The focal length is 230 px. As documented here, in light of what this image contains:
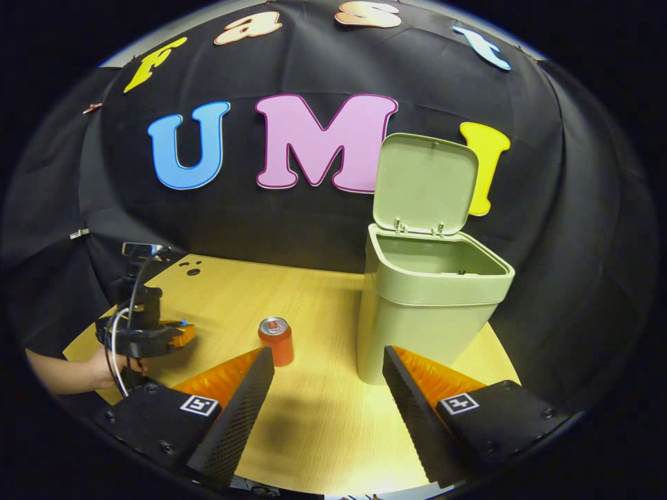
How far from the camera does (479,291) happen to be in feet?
0.782

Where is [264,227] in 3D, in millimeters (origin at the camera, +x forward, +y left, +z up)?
(670, 215, 81)

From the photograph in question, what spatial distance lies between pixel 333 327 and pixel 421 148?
482 mm

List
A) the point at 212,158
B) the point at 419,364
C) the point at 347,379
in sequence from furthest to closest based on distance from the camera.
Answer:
the point at 212,158, the point at 347,379, the point at 419,364

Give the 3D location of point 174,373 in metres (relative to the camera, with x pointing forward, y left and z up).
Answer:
(0.312, 0.340, -0.299)

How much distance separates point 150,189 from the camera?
536 millimetres

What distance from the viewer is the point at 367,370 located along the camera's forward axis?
341 mm

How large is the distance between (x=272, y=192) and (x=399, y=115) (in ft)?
1.347

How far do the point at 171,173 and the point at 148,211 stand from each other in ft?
0.716

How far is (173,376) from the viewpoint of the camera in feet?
1.003

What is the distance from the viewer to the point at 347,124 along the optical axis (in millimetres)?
459

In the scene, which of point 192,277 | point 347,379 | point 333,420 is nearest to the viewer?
point 333,420

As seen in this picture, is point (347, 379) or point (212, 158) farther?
point (212, 158)

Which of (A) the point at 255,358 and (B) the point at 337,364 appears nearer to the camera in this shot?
(A) the point at 255,358

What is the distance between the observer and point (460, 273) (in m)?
0.395

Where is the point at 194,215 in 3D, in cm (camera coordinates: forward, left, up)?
(66.4, 48.6, 14.2)

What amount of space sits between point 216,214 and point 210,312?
13.93 inches

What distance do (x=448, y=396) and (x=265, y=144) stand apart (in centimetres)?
62.3

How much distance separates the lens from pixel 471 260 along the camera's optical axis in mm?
359

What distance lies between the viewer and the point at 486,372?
0.353 m

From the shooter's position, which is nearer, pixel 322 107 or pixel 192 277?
pixel 322 107

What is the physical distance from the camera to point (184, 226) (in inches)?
27.63

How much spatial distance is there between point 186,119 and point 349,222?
24.47 inches
